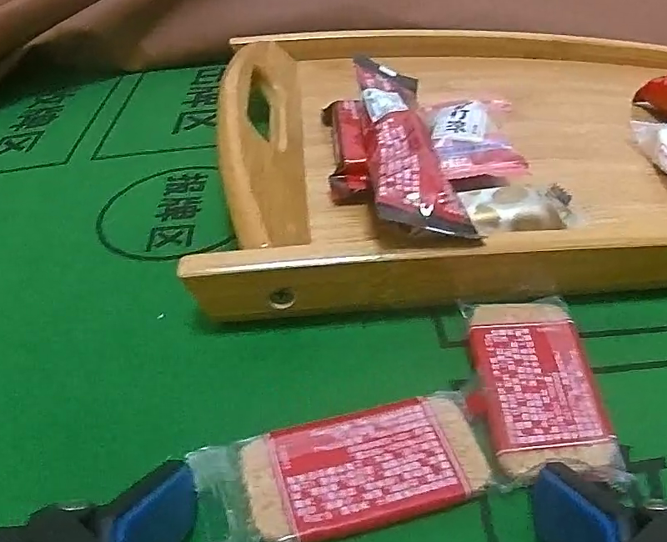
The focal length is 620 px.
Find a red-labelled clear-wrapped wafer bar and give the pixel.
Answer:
[360, 476]

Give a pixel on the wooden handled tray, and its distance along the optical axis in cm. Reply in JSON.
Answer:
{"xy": [539, 276], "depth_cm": 20.5}

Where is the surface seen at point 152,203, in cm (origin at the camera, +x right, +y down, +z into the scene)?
(-8.4, -3.2, 28.1)

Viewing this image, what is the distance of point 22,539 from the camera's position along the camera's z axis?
0.285 feet

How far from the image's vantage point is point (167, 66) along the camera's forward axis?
1.407 ft

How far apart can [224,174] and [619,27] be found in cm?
36.7

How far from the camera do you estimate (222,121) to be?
0.246 m

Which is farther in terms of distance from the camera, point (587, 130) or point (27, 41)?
point (27, 41)

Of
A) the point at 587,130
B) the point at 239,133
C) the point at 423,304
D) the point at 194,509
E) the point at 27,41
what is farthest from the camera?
the point at 27,41

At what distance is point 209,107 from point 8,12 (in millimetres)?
168

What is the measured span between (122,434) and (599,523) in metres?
0.137

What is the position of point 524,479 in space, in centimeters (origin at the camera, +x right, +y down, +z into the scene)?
(5.1, 5.6, 15.5)

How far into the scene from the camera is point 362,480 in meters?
0.154

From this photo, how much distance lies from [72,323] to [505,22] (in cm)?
35.7

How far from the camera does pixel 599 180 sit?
267 millimetres

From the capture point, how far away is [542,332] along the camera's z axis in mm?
192

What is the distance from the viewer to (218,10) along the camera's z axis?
411 millimetres

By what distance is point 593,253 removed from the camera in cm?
20.0

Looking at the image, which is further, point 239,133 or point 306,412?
point 239,133
